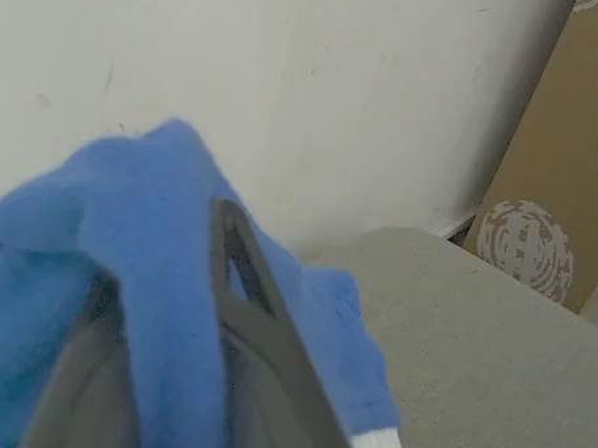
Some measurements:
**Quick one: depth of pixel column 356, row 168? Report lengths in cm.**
~88.7cm.

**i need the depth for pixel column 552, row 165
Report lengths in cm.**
~125.6cm.

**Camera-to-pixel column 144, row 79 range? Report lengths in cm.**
~53.4cm.

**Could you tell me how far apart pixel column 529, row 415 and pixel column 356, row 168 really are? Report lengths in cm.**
~35.5cm.

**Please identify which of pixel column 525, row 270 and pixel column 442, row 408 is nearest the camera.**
Pixel column 442, row 408.

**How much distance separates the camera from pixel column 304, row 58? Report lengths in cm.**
~66.9cm.

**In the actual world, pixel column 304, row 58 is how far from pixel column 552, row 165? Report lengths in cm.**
~74.2cm.

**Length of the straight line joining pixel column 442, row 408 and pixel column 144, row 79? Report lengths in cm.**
~40.7cm.

